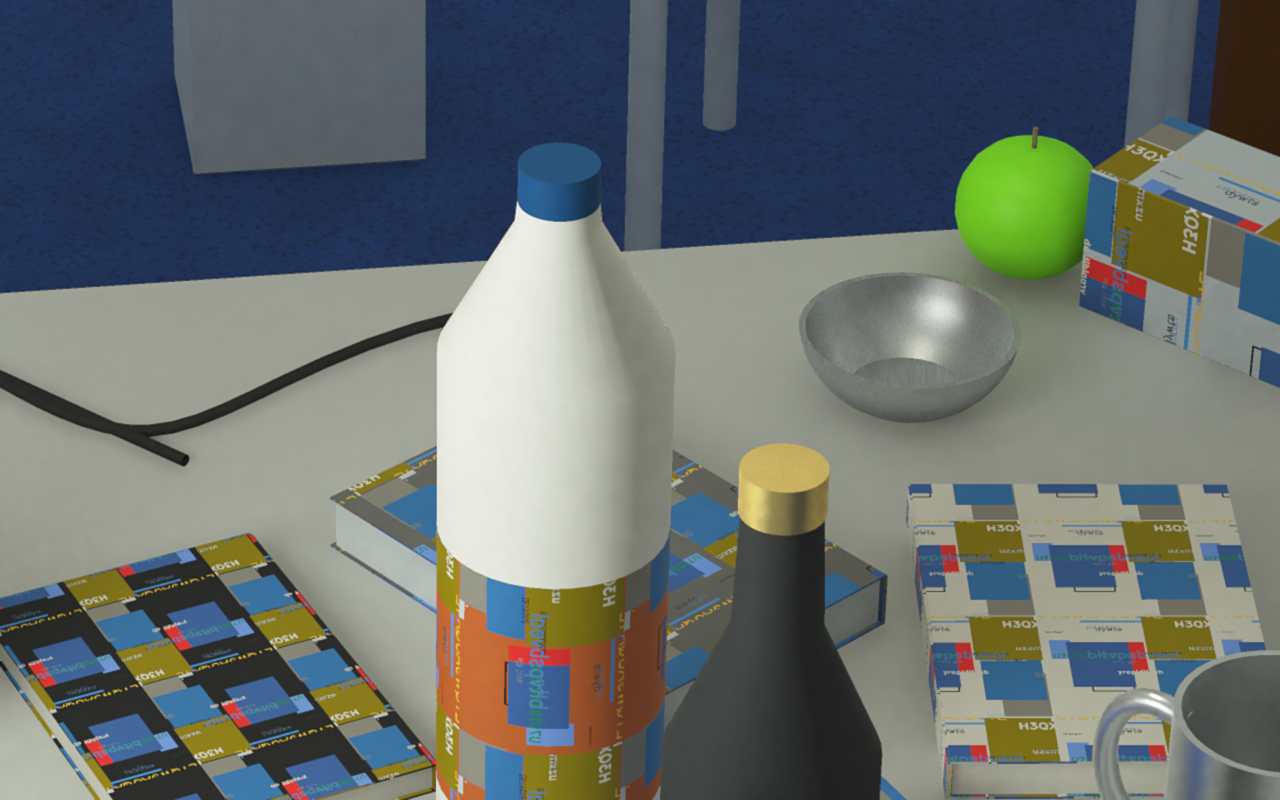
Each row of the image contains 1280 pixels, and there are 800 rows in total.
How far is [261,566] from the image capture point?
2.18m

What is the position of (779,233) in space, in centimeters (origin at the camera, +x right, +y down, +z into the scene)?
(11.4, -13.6, 424.6)

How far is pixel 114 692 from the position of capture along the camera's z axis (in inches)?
82.59

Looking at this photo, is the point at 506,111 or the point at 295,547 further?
the point at 506,111

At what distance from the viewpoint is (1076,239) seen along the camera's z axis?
2.39m

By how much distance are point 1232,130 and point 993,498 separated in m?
2.14

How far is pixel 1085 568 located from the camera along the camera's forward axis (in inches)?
85.87

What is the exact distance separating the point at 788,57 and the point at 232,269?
1.942ft

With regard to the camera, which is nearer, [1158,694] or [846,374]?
[1158,694]

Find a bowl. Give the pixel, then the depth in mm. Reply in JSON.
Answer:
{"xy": [909, 344], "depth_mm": 2350}

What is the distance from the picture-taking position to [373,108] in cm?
429.4

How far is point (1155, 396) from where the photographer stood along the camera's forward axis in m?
2.33

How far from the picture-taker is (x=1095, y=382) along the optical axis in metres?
2.34

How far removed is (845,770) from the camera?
1759mm

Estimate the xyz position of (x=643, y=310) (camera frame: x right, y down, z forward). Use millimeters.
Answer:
(1, -33, 1896)

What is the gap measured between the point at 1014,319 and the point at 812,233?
193.2 centimetres
